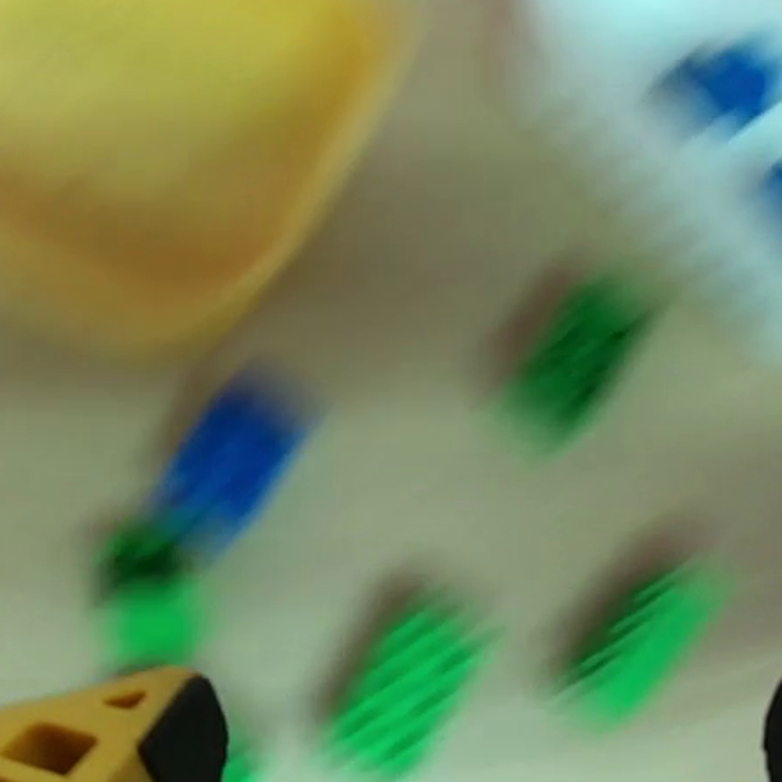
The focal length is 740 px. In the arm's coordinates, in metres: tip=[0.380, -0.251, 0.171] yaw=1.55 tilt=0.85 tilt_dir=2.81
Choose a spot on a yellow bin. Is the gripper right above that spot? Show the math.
Yellow bin: pixel (99, 94)
Spot straight below the gripper: (336, 641)
Offset right in the image ≈ -0.117 m
Offset up in the image ≈ 0.202 m
Image right, in the arm's axes = (cos(yaw), sin(yaw)) = (cos(1.55), sin(1.55)) = (0.021, 1.000)
Image up, in the arm's axes = (-sin(yaw), cos(yaw)) = (-1.000, 0.021)
Move = offset right · image right + offset up · image up = -0.117 · (0.021, 1.000) + 0.202 · (-1.000, 0.021) = (-0.204, -0.113) m
New position = tip + move = (0.380, -0.251) + (-0.204, -0.113) = (0.176, -0.364) m
Distance to move = √((-0.204)² + (-0.113)²) = 0.233 m
Lined up (within 0.02 m)? 0.233 ≥ 0.02, so no
